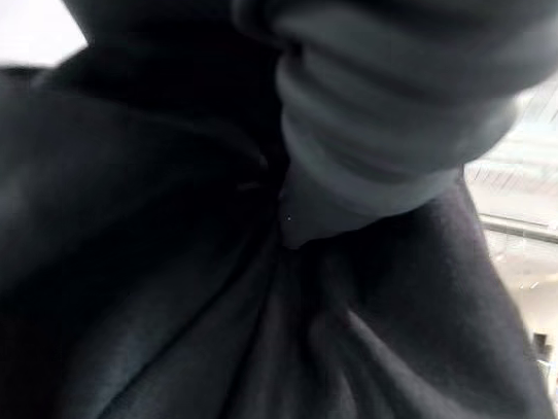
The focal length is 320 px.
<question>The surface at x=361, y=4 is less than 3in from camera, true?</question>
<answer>yes</answer>
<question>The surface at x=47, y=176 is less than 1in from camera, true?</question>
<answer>no</answer>
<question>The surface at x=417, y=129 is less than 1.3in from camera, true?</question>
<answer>no</answer>
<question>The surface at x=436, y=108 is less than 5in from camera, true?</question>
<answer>yes</answer>
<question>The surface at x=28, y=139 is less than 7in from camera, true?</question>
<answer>yes</answer>
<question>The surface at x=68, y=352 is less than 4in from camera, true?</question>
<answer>yes</answer>
